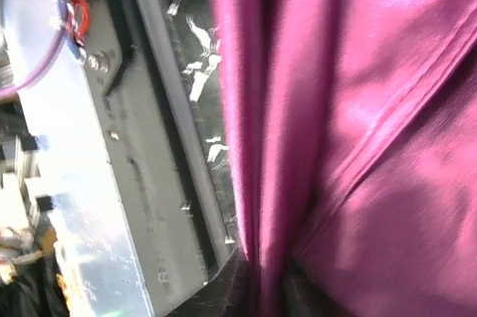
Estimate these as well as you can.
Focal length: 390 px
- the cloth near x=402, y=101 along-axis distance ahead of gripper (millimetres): 14
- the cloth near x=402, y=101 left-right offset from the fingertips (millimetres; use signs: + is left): -40
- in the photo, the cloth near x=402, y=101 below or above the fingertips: above
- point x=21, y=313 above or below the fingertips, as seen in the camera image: below
